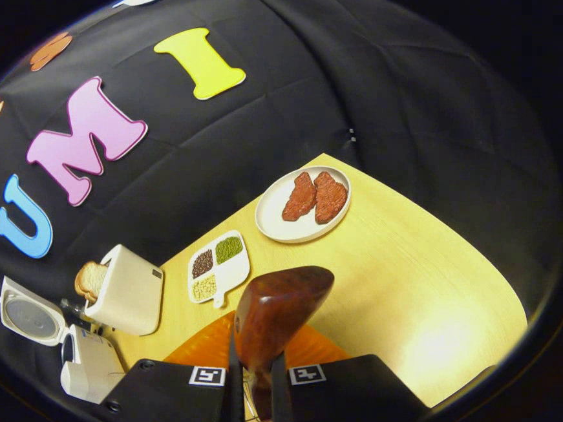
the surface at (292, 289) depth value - 6 cm
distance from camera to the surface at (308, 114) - 64 cm
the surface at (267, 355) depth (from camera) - 7 cm
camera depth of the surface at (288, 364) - 7 cm
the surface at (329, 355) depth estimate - 7 cm
